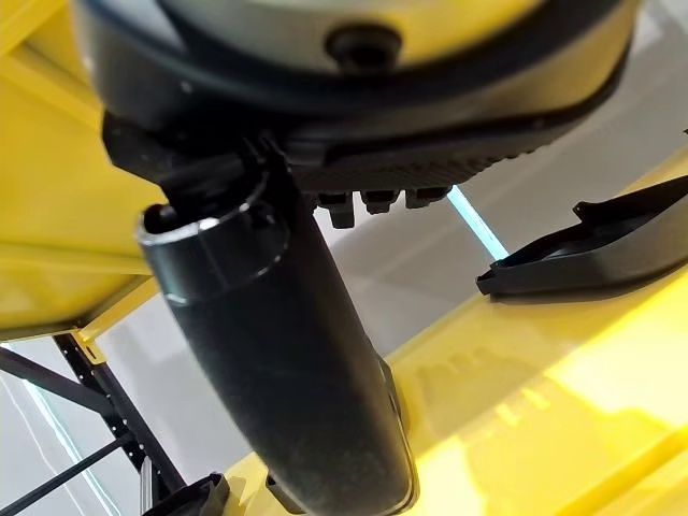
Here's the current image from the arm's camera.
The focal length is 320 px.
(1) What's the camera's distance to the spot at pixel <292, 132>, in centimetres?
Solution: approximately 5.3 centimetres
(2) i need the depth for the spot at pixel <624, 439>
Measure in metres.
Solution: approximately 0.149 metres
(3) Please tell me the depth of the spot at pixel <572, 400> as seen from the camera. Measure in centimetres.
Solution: approximately 19.2 centimetres
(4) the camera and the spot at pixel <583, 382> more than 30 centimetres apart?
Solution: no
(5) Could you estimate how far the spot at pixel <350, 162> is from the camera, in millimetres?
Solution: approximately 61 millimetres
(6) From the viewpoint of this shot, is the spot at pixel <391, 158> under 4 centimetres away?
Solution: no
